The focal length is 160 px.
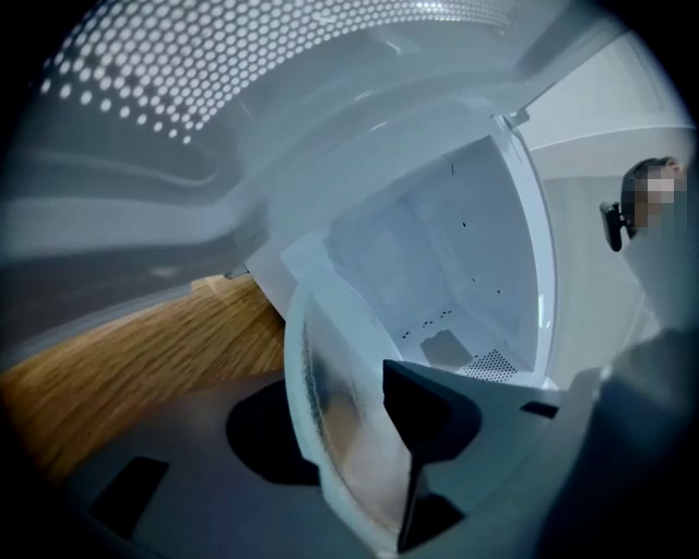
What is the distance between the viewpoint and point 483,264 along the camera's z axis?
0.202 metres

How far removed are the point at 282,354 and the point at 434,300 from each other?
34.3 cm

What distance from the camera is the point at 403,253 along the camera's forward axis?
13.10 inches

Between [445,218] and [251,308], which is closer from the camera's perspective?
[251,308]

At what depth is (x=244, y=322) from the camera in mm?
102

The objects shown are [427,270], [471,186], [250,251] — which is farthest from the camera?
[427,270]

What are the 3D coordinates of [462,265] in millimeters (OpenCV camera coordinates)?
(200, -26, 261)

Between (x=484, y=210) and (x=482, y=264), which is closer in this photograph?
(x=484, y=210)

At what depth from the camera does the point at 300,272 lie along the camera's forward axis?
11.0 cm

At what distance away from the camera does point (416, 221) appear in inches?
12.09

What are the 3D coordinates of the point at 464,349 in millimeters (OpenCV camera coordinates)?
(196, 120, 238)

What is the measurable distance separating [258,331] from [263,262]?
51mm

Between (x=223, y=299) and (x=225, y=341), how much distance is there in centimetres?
2.9

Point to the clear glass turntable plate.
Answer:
[329, 426]

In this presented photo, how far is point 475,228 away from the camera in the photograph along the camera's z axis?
0.174m

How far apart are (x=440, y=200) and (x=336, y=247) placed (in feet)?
0.692

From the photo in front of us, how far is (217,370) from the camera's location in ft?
0.220

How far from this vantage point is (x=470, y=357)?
218 millimetres
